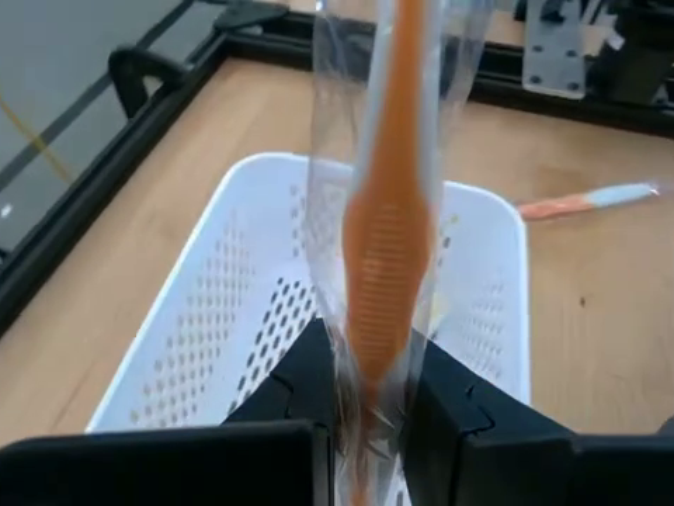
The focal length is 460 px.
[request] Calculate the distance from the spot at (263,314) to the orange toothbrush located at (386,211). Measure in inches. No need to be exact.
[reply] 8 in
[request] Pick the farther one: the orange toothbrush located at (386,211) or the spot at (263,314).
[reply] the spot at (263,314)
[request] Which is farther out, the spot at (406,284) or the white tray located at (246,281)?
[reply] the white tray located at (246,281)
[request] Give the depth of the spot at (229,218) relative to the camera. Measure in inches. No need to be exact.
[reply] 9 in
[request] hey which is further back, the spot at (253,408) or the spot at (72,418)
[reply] the spot at (72,418)
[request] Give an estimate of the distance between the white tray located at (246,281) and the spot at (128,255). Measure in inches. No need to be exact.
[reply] 4 in
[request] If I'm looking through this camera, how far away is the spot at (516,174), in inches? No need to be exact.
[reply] 14 in
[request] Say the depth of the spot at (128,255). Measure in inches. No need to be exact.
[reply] 12 in
